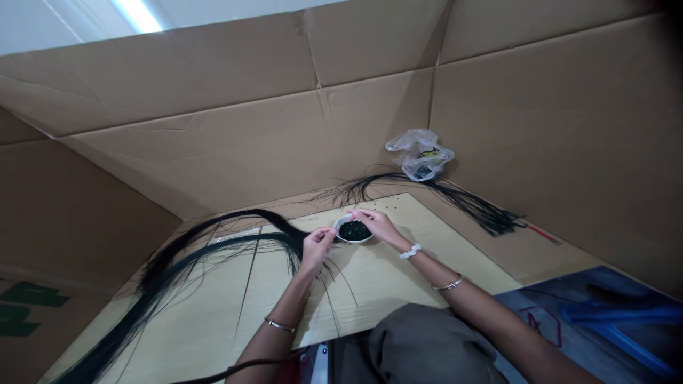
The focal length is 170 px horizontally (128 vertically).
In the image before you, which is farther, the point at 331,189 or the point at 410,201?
the point at 331,189

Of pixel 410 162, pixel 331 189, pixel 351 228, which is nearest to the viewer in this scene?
pixel 351 228

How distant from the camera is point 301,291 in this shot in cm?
31.1

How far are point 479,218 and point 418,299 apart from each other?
0.317 meters

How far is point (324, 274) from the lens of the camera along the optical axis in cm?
38.8

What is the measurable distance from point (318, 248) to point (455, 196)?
487 mm

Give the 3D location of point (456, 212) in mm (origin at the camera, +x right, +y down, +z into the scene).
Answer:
(341, 74, 488)

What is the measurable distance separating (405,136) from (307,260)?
592 millimetres

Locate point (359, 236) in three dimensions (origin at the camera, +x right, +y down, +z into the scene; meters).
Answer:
(0.053, 0.160, 0.461)

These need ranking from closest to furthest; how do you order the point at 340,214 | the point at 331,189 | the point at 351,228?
the point at 351,228
the point at 340,214
the point at 331,189

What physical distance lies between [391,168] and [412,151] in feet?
0.399

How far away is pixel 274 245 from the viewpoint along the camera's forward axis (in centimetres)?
49.1

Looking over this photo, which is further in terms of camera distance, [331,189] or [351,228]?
[331,189]

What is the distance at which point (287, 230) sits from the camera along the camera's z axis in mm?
528

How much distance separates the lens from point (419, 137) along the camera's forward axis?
539 mm

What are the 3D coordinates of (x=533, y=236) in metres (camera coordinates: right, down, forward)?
(0.447, 0.133, 0.384)

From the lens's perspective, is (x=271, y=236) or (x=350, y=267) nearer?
(x=350, y=267)

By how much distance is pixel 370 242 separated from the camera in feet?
1.476

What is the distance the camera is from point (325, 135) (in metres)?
0.585

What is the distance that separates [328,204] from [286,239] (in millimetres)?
212

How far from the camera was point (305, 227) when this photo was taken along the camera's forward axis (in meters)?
0.520

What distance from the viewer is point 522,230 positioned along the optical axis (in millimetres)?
401

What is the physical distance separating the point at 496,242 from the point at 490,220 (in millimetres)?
82
